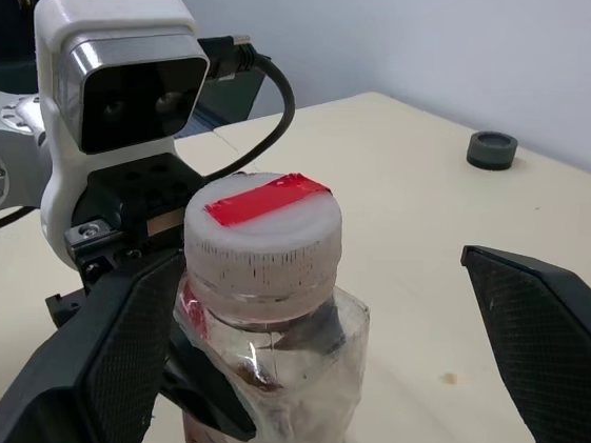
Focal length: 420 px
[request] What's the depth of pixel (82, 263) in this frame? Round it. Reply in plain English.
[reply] It's about 14cm away.
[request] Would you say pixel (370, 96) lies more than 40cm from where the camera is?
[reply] Yes
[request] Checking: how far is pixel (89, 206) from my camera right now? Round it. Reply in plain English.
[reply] I'd estimate 16cm.
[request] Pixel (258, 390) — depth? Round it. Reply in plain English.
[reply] Somewhere near 11cm.
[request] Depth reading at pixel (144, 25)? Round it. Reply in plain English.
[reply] Looks like 12cm.
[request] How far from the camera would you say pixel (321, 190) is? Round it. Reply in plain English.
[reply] About 11cm from the camera.
